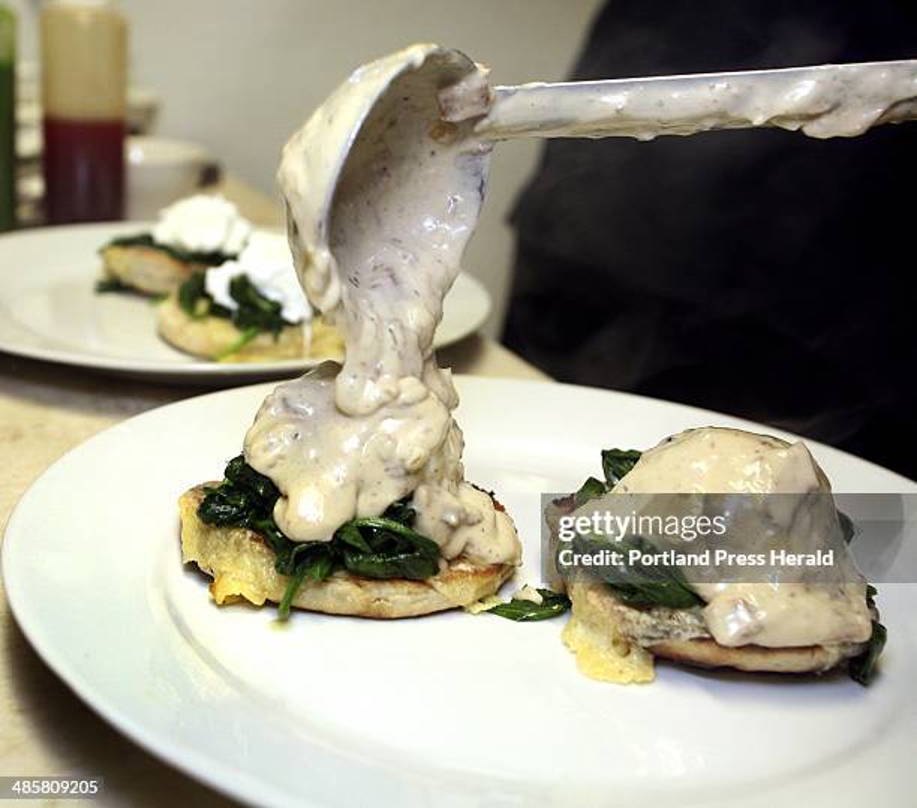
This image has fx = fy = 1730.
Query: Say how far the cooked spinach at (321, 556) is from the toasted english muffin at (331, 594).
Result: 0.4 inches
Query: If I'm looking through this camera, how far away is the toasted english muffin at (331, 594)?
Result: 19.2 inches
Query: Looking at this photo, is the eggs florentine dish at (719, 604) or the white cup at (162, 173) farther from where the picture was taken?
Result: the white cup
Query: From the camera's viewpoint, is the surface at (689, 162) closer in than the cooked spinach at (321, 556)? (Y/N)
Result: N
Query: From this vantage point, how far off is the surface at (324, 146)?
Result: 18.3 inches
